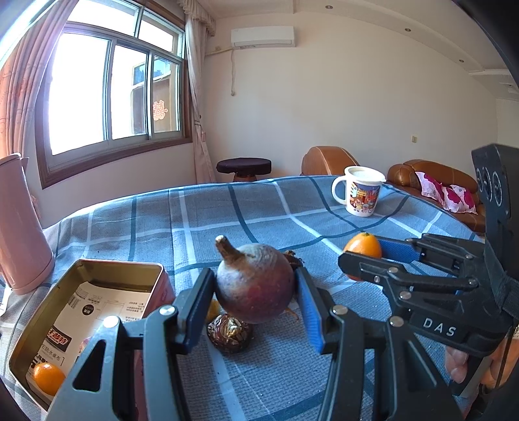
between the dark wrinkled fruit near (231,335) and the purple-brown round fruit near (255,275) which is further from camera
The dark wrinkled fruit
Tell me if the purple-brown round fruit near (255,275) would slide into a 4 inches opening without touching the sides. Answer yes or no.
Yes
